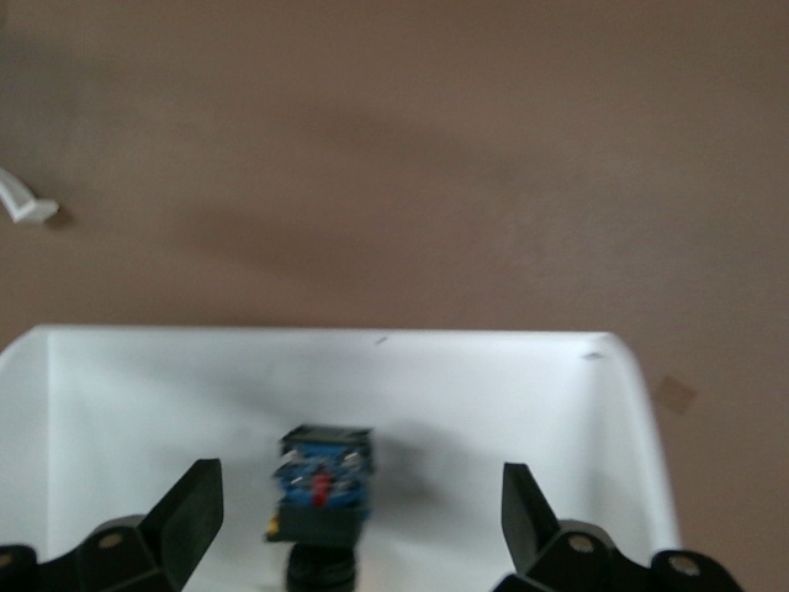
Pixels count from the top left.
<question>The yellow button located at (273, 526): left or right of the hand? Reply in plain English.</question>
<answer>The side of the gripper that the yellow button located at (273, 526) is on is the left.</answer>
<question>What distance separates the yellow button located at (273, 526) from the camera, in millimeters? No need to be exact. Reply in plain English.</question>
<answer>The distance between the lens and the yellow button located at (273, 526) is 189 millimeters.</answer>
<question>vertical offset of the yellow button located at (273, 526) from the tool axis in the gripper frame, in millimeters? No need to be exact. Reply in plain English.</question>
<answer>To line the gripper up with the yellow button located at (273, 526) in its own frame, it must move 34 millimeters down.</answer>
